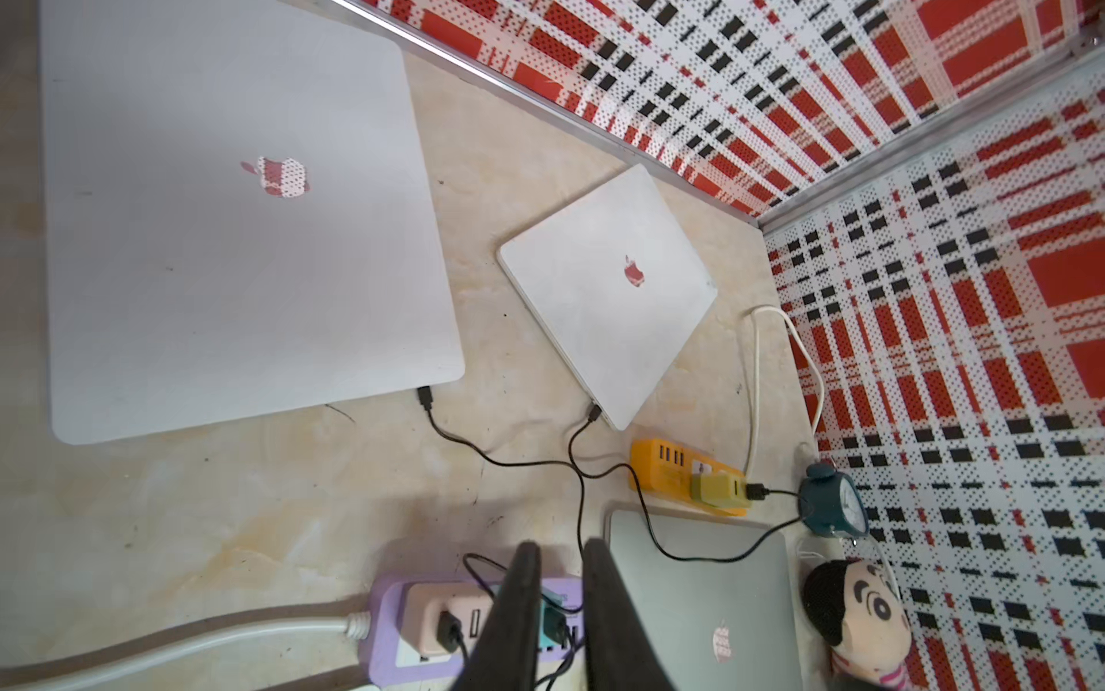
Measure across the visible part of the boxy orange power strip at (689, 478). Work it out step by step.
True span ≈ 5.4 cm
Edge pixels: (682, 502), (698, 452)
Apparent span = √((698 - 682)² + (502 - 452)²) = 52 px
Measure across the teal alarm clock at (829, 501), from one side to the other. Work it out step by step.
True span ≈ 8.3 cm
Edge pixels: (802, 507), (858, 495)
Apparent span = √((858 - 802)² + (507 - 495)²) = 57 px
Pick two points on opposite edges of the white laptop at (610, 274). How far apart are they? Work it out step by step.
True span ≈ 21.1 cm
Edge pixels: (566, 207), (670, 364)
Apparent span = √((670 - 566)² + (364 - 207)²) = 188 px
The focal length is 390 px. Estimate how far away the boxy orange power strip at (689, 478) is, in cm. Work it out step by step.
Distance from the camera = focal length · true span / apparent span = 390 · 5.4 / 52 = 40.5 cm
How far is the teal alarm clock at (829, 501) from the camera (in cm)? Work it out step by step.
Distance from the camera = focal length · true span / apparent span = 390 · 8.3 / 57 = 56.8 cm
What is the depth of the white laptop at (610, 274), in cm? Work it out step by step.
Distance from the camera = focal length · true span / apparent span = 390 · 21.1 / 188 = 43.8 cm
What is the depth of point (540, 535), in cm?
32.7
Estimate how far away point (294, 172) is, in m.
0.280
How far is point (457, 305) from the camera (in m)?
0.340
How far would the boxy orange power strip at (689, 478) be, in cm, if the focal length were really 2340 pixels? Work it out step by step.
Distance from the camera = focal length · true span / apparent span = 2340 · 5.4 / 52 = 243.0 cm
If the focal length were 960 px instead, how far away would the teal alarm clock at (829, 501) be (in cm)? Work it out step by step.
Distance from the camera = focal length · true span / apparent span = 960 · 8.3 / 57 = 139.8 cm
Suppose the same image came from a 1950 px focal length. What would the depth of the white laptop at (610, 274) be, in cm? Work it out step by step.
Distance from the camera = focal length · true span / apparent span = 1950 · 21.1 / 188 = 218.9 cm
